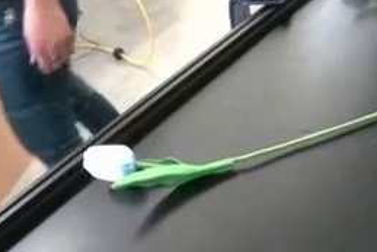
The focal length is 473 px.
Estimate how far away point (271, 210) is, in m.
0.377
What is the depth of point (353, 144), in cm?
41.0
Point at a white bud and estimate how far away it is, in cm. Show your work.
Pixel: (110, 160)
Endpoints: (83, 163), (135, 163)
Size in the image = 135 − 83 = 52 px
Physical size ≈ 4.9 cm
Distance from the camera = focal length × physical size ÷ size in the image = 473 × 4.9 ÷ 52 = 44.6 cm
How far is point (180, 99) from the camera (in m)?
0.542
